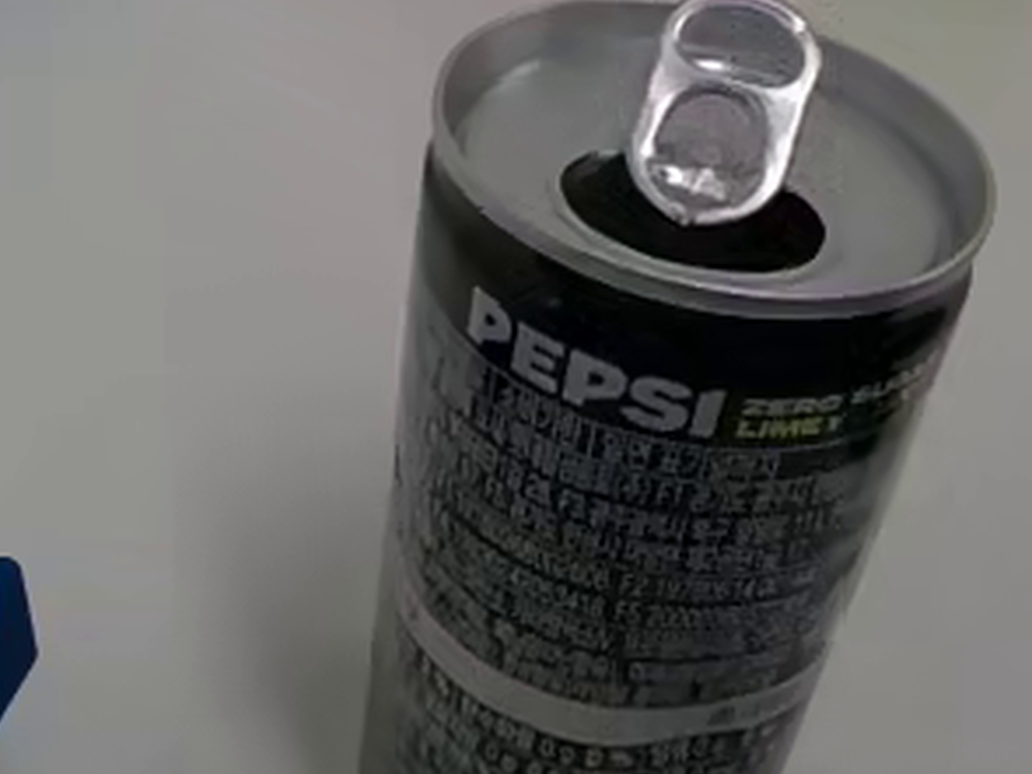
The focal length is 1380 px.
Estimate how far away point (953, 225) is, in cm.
12.2
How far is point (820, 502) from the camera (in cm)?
12.3
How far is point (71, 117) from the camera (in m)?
0.301
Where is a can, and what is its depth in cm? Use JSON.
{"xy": [666, 358], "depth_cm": 11.1}
